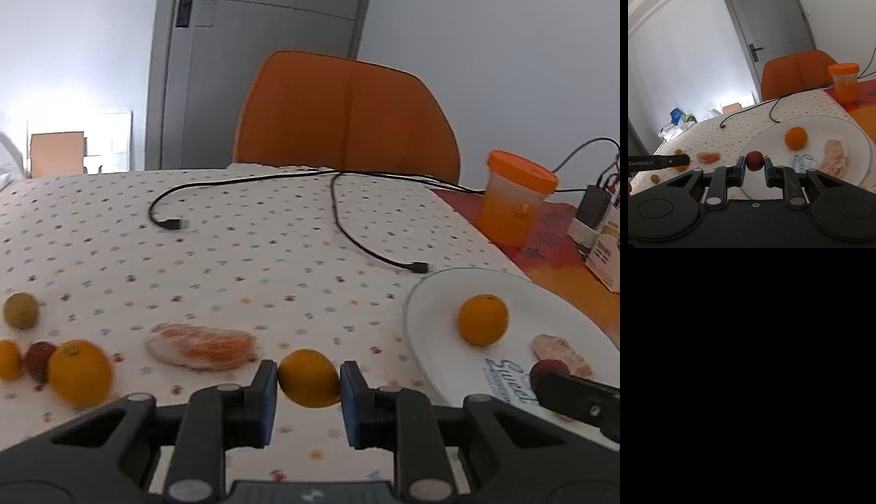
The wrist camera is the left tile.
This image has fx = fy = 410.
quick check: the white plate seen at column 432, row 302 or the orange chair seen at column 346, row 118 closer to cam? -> The white plate.
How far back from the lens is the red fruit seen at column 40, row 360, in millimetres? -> 201 millimetres.
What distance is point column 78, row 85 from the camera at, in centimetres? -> 136.8 centimetres.
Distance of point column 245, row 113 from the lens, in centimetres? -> 67.8 centimetres.
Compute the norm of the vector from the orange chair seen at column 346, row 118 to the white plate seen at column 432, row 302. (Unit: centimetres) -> 59.7 centimetres.
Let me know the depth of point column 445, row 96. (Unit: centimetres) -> 124.7 centimetres.
